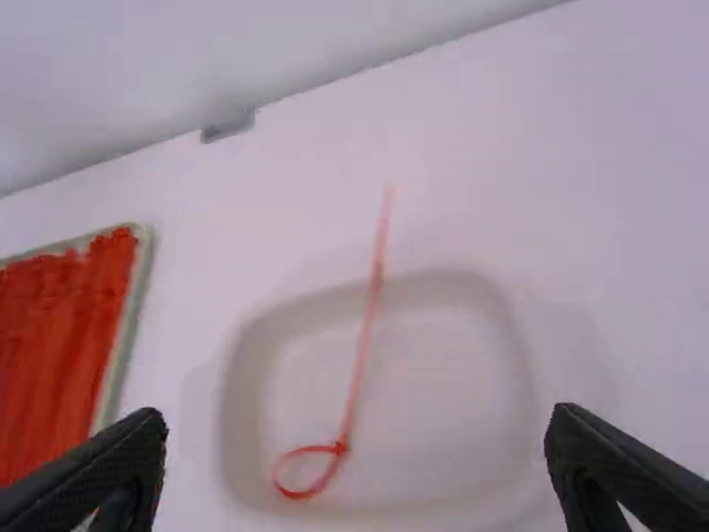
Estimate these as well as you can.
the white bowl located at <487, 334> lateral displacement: 3.0 inches right
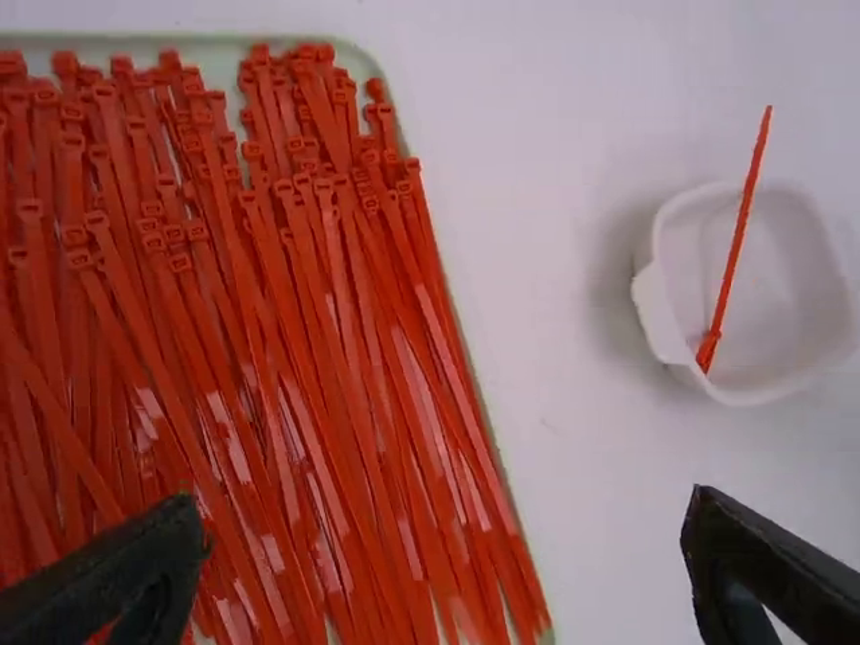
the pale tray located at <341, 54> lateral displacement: 2.3 inches left
